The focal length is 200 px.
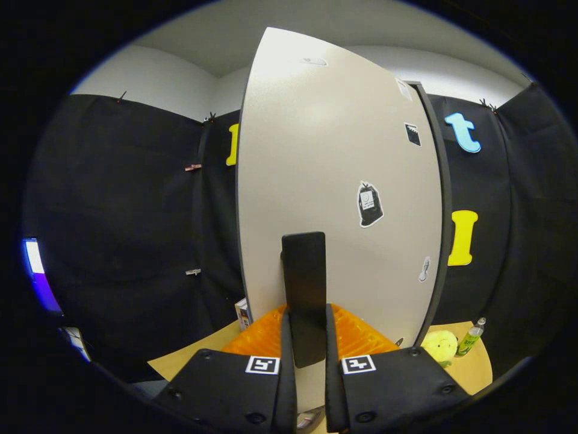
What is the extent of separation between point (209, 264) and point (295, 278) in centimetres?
105.8

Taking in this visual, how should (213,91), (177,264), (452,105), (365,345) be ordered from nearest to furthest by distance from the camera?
1. (365,345)
2. (452,105)
3. (177,264)
4. (213,91)

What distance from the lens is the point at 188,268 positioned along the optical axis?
98.2cm

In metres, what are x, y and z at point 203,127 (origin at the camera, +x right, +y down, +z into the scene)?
(-0.528, -0.611, 0.992)

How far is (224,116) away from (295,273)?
1136 millimetres

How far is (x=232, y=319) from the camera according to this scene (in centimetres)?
102.8

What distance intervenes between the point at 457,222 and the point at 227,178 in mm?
1109

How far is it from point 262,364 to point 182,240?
1.072 m

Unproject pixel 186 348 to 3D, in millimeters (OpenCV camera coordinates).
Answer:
(-441, 588, 540)

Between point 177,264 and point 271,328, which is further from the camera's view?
point 177,264

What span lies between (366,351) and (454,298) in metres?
1.013

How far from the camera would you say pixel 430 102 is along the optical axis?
24.3 centimetres

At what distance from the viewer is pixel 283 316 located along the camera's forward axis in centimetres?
11.3

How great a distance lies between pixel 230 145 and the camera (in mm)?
929

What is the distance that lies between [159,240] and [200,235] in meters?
0.244

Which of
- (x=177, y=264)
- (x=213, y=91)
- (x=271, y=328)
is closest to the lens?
(x=271, y=328)

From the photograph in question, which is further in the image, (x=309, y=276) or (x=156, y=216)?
(x=156, y=216)

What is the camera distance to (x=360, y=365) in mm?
54

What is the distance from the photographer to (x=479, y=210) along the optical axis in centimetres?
56.4

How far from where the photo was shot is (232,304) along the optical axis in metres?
1.030

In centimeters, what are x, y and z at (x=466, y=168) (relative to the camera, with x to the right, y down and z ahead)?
(75.5, -25.9, 57.3)

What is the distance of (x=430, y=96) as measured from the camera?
58.7 cm

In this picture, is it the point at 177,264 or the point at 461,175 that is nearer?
the point at 461,175
